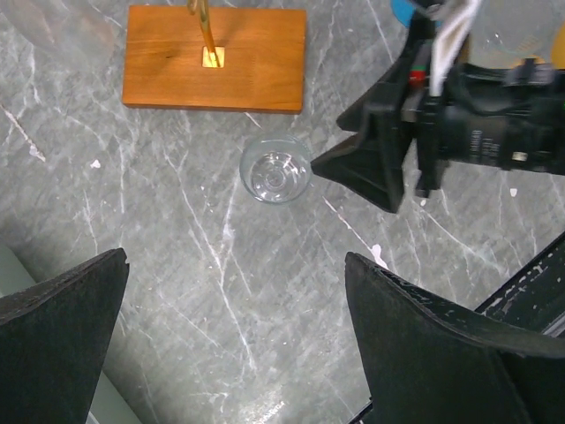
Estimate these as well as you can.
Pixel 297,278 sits 18.0 inches from the camera.
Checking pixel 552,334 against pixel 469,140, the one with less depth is pixel 469,140.
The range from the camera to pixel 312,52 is 18.4 inches.
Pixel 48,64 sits 17.8 inches from the camera.
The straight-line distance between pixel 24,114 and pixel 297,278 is 15.6 inches.
